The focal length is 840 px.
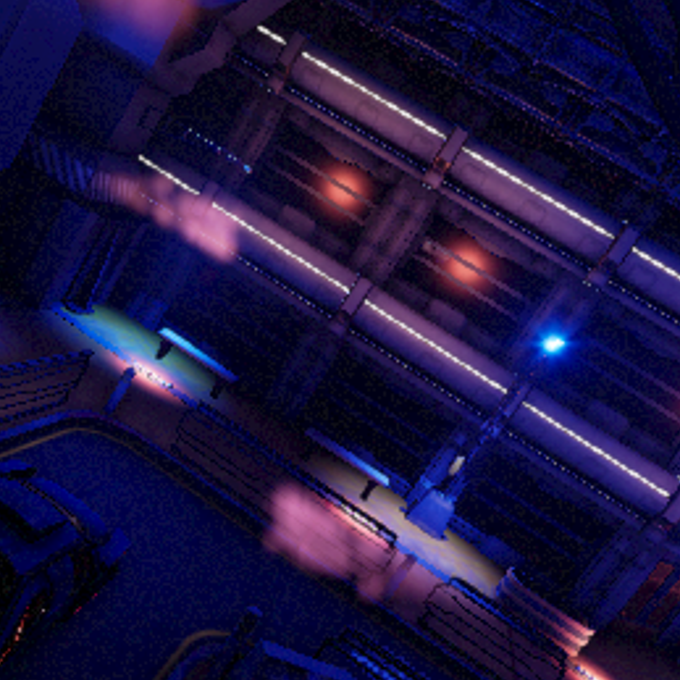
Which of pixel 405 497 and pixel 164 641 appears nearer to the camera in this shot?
pixel 164 641

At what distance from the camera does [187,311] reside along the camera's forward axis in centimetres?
2508

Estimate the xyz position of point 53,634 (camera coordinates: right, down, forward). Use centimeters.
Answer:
(-360, 368, 1009)

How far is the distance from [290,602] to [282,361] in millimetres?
10754

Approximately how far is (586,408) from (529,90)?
8583 millimetres

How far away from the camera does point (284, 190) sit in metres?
24.4

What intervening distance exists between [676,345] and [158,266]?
14420mm

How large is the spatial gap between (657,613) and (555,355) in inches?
333

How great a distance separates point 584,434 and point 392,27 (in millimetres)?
11297

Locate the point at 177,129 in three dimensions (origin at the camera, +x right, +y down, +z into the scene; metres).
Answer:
(-4.94, -6.24, 24.74)

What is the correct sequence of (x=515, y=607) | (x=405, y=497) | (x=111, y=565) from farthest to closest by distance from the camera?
1. (x=405, y=497)
2. (x=515, y=607)
3. (x=111, y=565)

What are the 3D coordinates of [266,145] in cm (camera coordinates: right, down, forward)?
(-222, -558, 2421)

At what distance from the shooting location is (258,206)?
24337mm

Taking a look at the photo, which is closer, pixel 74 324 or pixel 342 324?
pixel 74 324

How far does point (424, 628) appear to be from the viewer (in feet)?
54.8

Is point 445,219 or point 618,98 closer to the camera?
point 618,98

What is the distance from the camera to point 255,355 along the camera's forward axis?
81.6 feet

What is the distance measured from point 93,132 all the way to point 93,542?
1396 centimetres

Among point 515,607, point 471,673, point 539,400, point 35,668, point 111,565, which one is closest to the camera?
point 35,668

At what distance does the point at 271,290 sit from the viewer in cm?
2370

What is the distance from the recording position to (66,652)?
9942 mm

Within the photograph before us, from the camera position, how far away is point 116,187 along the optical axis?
72.1 feet

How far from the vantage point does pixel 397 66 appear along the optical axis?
77.5 ft
